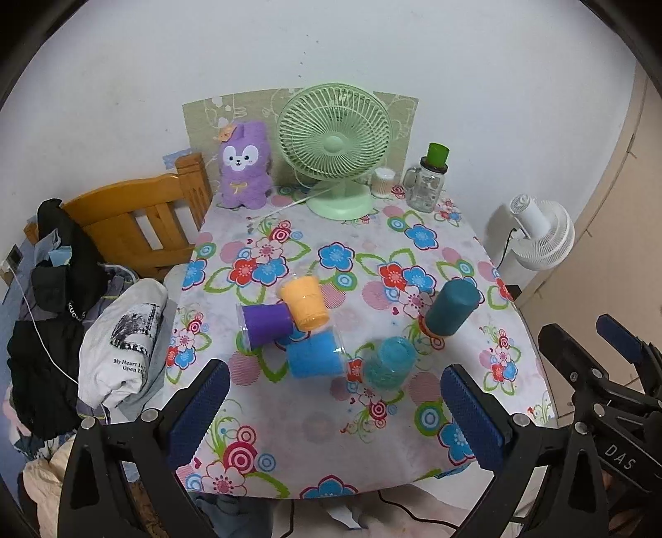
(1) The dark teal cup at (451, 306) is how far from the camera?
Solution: 35.2 cm
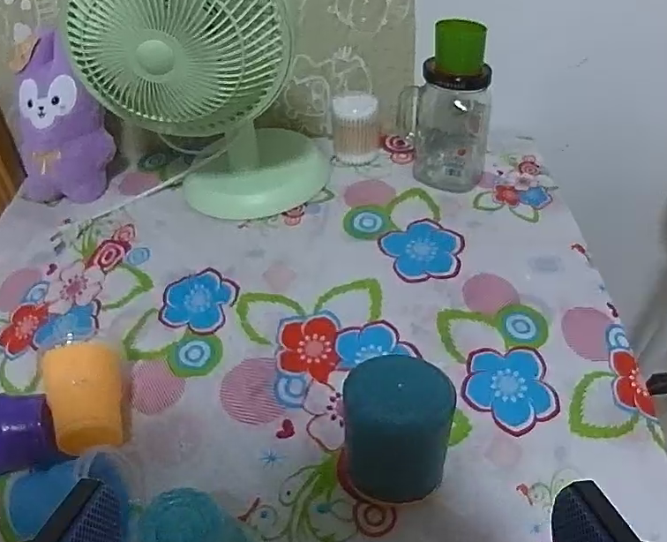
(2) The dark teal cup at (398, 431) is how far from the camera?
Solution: 27.8 cm
